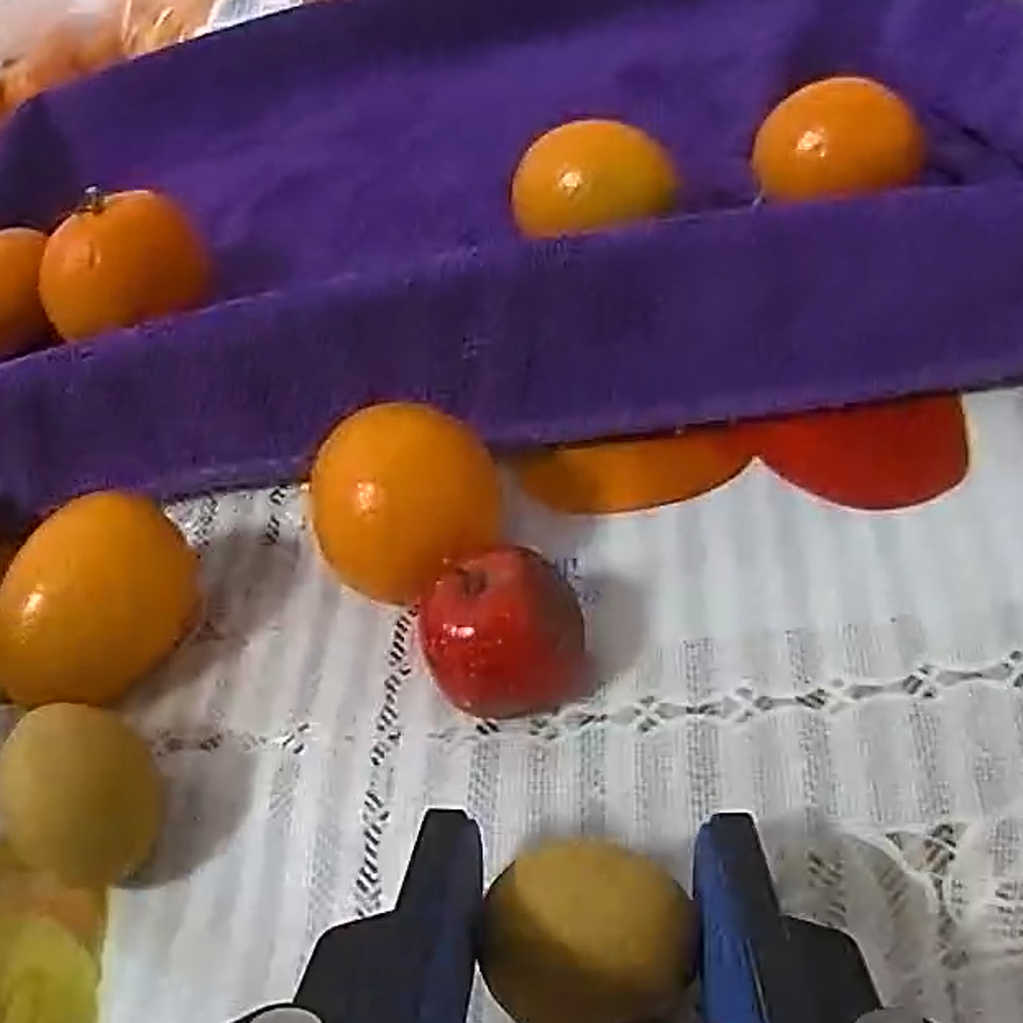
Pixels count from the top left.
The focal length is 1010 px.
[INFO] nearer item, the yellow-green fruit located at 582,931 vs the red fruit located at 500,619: yellow-green fruit
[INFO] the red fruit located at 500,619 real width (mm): 23
